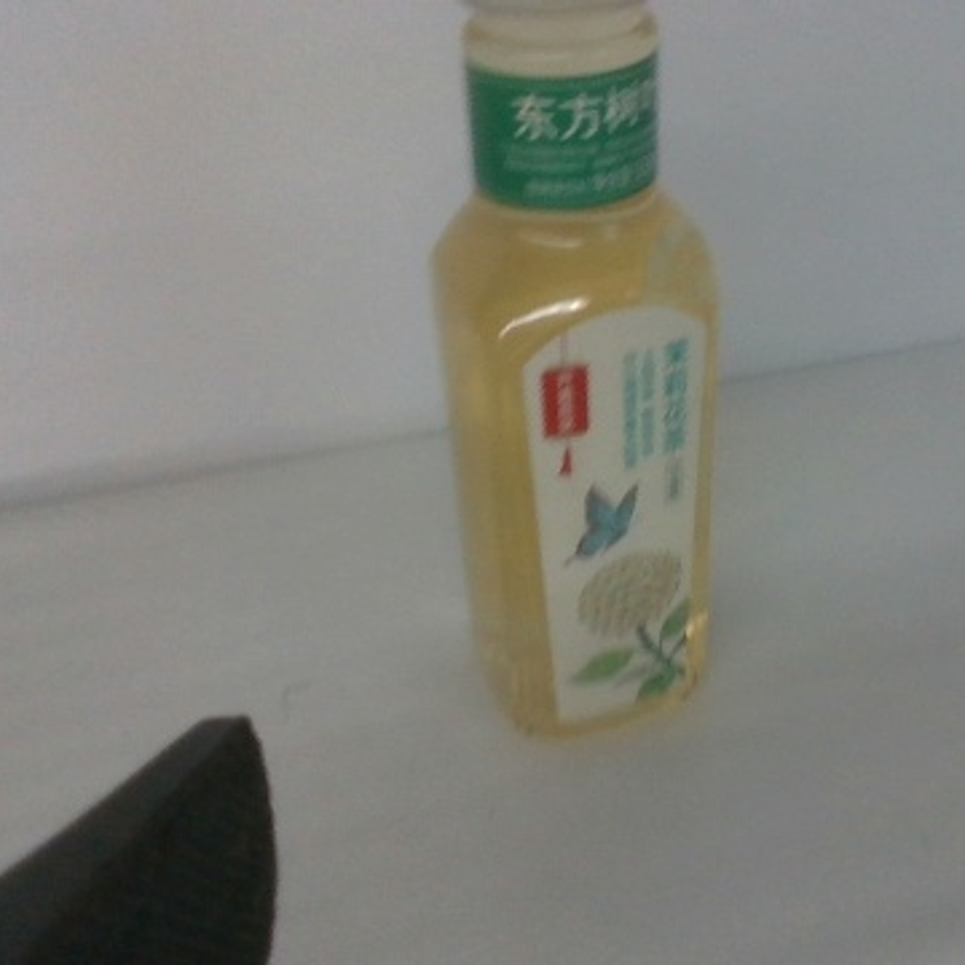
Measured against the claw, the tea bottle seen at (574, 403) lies left.
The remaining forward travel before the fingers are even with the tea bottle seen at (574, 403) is 5.9 inches.
